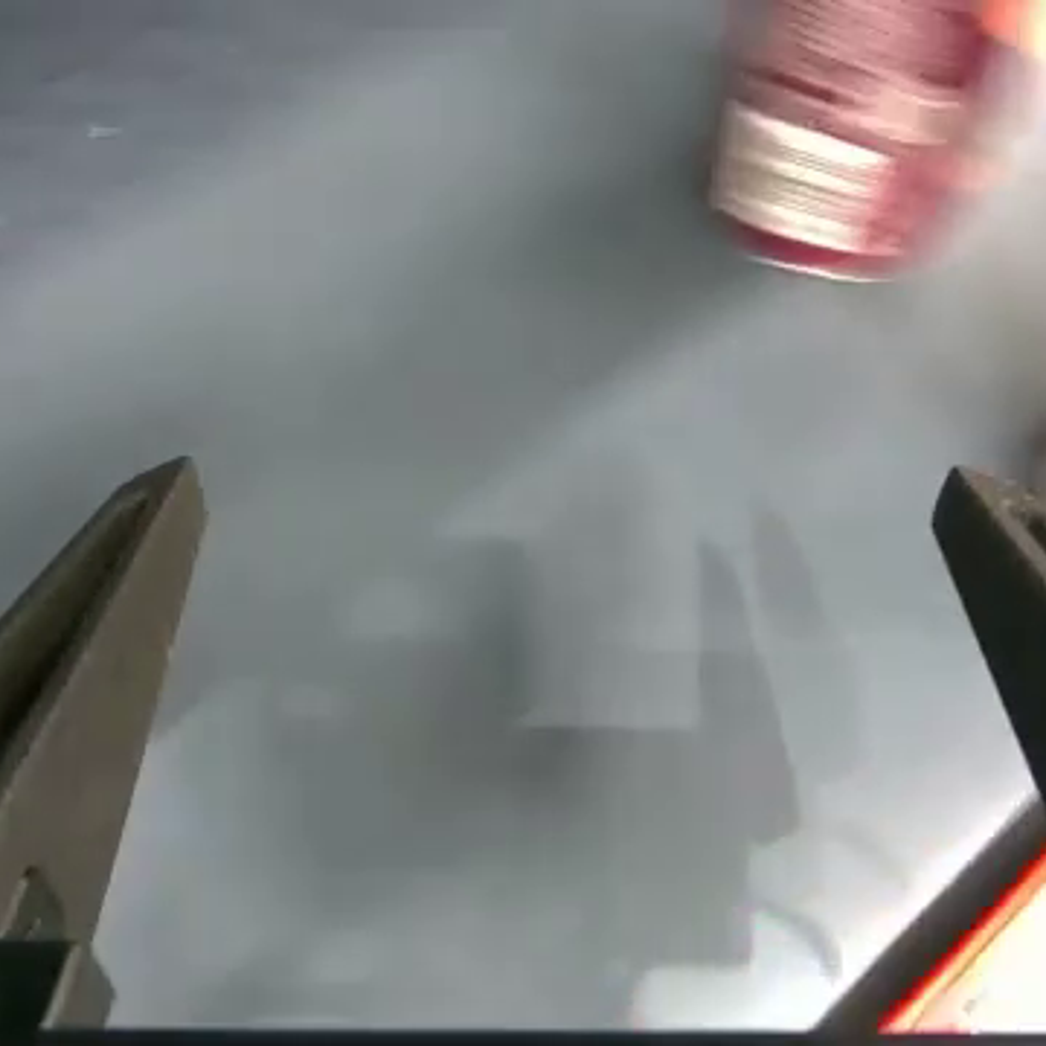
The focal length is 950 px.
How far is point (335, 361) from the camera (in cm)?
26.3
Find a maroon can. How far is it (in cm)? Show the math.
Pixel: (858, 103)
Edge pixels: (723, 117), (968, 146)
Span in the image = sqrt((968 - 723)**2 + (146 - 117)**2) = 247 px
Actual span ~ 6.2 cm
Distance = focal length * actual span / span in the image = 950 * 6.2 / 247 = 23.8 cm
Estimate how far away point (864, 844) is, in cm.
19.7
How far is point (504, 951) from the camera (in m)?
0.195
